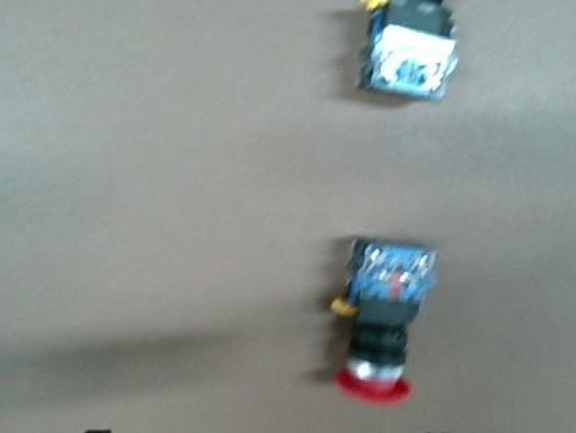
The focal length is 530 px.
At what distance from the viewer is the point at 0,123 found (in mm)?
241

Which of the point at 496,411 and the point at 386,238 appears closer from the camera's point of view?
the point at 386,238

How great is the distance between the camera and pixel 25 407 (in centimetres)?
26.0

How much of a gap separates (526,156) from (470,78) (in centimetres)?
5.1

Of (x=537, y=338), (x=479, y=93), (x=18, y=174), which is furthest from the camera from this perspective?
(x=537, y=338)

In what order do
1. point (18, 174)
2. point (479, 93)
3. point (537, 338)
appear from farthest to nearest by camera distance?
1. point (537, 338)
2. point (479, 93)
3. point (18, 174)

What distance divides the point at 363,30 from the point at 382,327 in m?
0.14

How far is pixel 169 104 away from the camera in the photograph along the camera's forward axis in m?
0.25

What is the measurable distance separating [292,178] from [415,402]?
0.14 meters

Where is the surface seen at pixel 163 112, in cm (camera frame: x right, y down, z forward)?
(-5.7, -4.7, 24.8)

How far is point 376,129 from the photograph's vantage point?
262 millimetres

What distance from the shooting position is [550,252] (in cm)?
28.3

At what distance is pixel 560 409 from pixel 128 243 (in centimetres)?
26.2

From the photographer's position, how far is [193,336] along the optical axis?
0.27m

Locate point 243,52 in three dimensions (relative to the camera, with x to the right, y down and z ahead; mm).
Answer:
(-20, -74, 249)

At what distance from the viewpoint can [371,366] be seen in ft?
0.81

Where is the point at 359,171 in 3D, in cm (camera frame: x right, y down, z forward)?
(3.5, -2.2, 26.4)

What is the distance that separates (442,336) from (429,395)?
35 mm

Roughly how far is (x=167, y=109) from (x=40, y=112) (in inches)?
2.18

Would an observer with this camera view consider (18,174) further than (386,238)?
No

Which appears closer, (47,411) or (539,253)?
(47,411)

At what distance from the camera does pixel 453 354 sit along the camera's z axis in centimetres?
28.5

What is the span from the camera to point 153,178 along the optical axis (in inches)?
9.92
